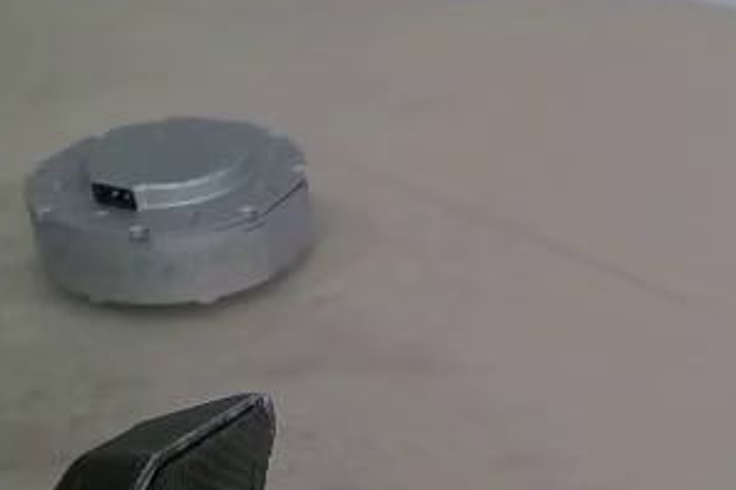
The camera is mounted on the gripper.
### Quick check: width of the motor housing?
About 8 centimeters, judging by the image.

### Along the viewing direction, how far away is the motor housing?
Approximately 30 centimeters.

